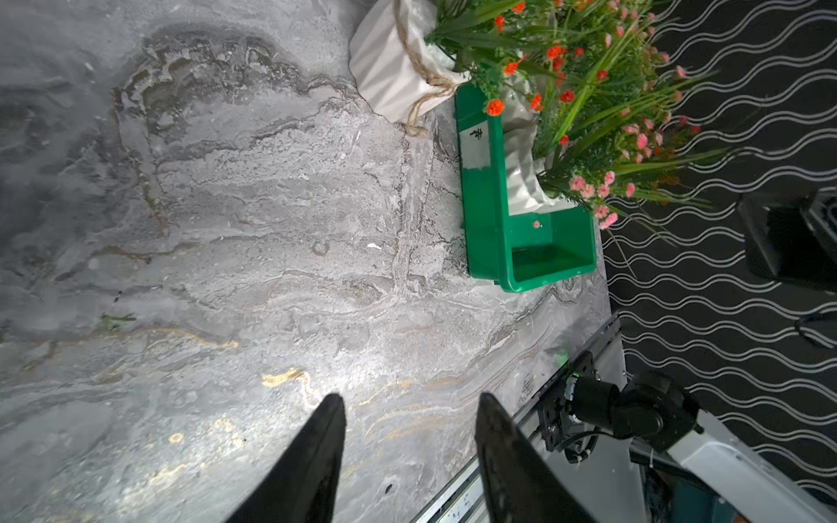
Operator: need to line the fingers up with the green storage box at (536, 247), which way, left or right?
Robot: Right for the green storage box at (536, 247).
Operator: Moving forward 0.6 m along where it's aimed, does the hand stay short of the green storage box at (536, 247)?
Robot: no
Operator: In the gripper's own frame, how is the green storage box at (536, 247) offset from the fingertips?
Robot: It's 0.193 m right, 0.117 m down and 0.343 m forward in the gripper's frame.
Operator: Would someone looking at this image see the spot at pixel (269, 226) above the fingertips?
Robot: Yes.
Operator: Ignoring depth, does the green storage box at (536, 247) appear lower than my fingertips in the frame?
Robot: No.
